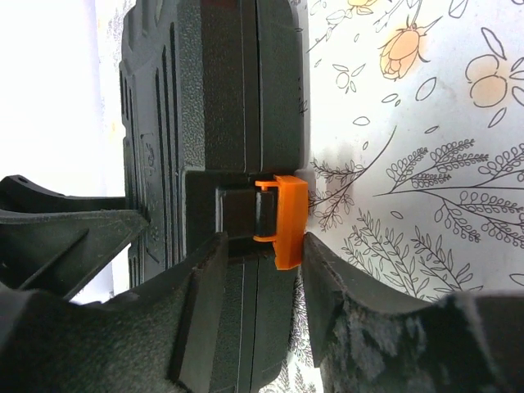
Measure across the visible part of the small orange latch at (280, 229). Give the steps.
True span ≈ 4.4 cm
Edges: (279, 269), (282, 176)
Span in the image = √((282 − 279)² + (269 − 176)²) = 93 px
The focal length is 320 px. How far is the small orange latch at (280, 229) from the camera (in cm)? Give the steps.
Depth = focal length × true span / span in the image = 320 × 4.4 / 93 = 15.1 cm
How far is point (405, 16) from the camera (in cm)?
12.4
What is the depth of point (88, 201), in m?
0.262
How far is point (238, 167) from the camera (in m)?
0.148
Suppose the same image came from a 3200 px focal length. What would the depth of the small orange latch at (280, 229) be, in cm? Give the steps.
Depth = focal length × true span / span in the image = 3200 × 4.4 / 93 = 151.4 cm
